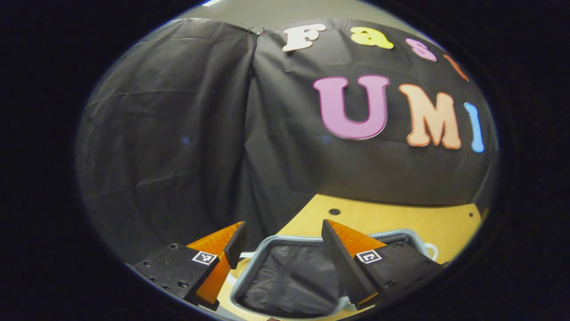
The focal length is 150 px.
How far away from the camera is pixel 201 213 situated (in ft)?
1.898

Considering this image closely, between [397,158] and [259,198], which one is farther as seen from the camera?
[259,198]

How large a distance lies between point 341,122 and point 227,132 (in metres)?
0.540

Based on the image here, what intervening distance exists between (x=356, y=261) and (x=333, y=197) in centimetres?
66.7

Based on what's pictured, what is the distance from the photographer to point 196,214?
55.4 centimetres

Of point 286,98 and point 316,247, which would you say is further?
point 286,98

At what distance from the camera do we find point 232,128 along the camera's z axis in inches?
26.70

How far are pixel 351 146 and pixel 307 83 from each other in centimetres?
38.2

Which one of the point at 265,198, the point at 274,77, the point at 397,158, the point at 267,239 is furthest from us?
the point at 265,198

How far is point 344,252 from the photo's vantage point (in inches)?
2.98

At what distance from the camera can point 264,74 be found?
0.641m

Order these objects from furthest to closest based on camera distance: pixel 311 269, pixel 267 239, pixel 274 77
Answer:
1. pixel 274 77
2. pixel 267 239
3. pixel 311 269

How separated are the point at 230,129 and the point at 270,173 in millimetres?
352

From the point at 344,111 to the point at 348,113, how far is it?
2.0 cm

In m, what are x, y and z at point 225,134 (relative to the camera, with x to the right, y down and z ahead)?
(-0.295, -0.163, 0.655)

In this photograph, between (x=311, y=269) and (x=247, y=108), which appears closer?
(x=311, y=269)

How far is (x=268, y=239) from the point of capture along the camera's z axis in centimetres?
34.5

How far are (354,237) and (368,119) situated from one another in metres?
0.542

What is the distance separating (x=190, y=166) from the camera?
53.0 centimetres

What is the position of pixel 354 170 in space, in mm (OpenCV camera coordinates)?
(314, 36, 587)

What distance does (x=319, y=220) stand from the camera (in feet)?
1.666

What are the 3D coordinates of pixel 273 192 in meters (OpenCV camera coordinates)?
(-0.066, 0.193, 0.810)

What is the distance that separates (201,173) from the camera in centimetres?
57.3
